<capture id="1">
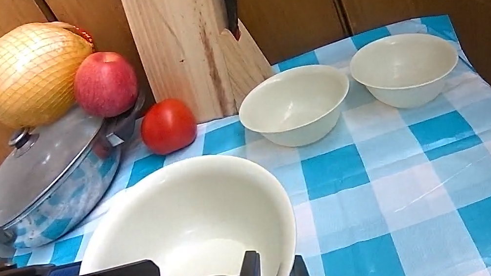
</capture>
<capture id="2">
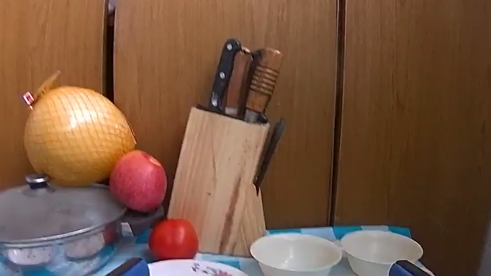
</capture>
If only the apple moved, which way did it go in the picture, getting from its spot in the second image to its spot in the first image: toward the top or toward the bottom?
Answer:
toward the top
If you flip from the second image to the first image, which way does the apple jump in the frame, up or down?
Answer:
up
